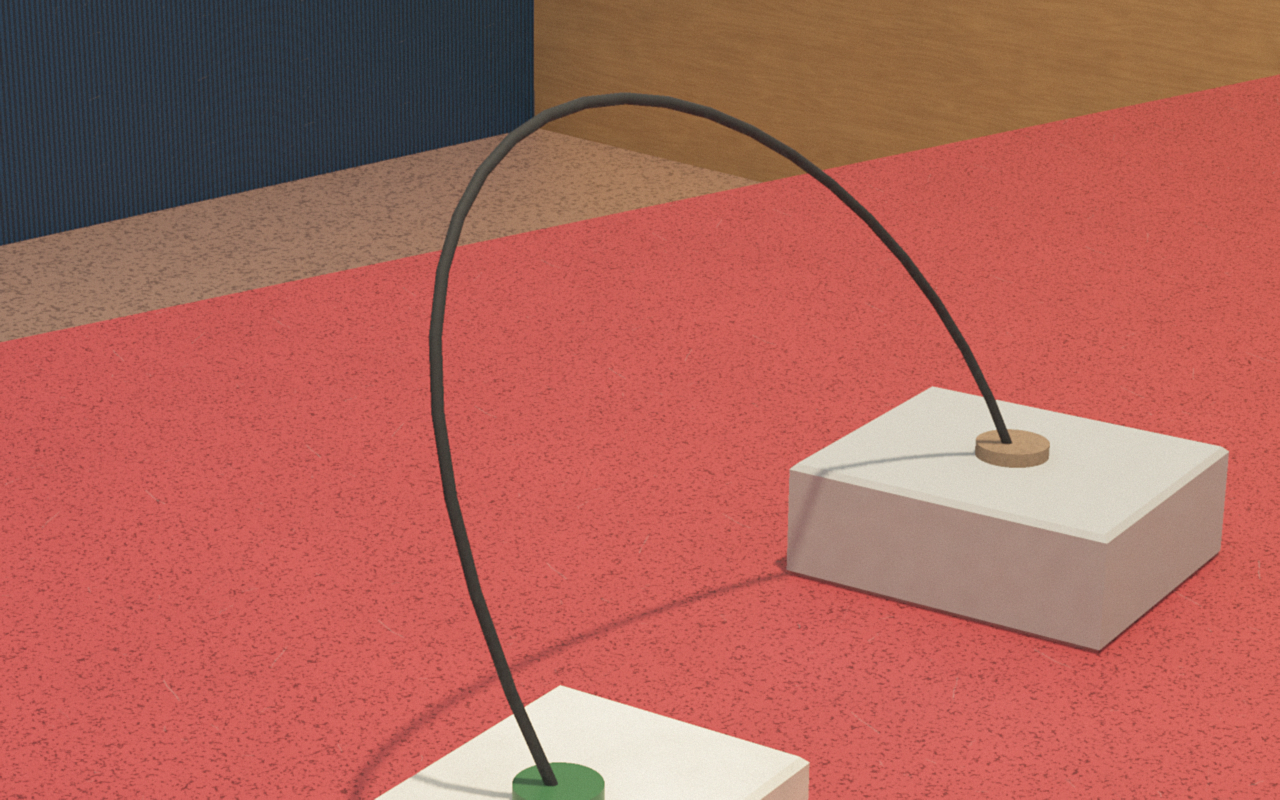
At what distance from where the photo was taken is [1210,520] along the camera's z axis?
931mm

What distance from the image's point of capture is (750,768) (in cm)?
73.0

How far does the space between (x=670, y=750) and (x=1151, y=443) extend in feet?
0.894

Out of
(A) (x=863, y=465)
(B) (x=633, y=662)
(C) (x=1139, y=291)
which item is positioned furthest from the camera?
(C) (x=1139, y=291)

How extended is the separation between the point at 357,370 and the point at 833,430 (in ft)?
0.694

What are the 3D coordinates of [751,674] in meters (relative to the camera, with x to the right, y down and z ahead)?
(0.036, 0.088, 0.849)

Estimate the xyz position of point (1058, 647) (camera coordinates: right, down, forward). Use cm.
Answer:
(13.8, 8.1, 87.0)

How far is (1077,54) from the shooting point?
376.1cm

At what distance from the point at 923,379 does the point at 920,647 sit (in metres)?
0.276

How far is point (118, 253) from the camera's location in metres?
3.828

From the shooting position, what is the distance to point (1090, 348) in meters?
1.171

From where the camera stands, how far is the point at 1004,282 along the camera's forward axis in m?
1.267

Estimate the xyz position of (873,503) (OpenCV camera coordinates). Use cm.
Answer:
(7.9, 3.5, 89.8)

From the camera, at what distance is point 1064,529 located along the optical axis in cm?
86.0

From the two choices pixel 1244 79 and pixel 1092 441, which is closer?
pixel 1092 441

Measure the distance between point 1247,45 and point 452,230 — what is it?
3034 mm

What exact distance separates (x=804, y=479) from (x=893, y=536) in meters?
0.038

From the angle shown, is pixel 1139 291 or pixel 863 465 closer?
pixel 863 465

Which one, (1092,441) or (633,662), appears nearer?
(633,662)

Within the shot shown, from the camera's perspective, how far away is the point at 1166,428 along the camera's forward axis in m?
1.073

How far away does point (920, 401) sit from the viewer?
3.200 feet

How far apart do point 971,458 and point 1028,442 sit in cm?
2.1

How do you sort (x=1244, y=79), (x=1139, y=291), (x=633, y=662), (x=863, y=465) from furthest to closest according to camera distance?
(x=1244, y=79) → (x=1139, y=291) → (x=863, y=465) → (x=633, y=662)
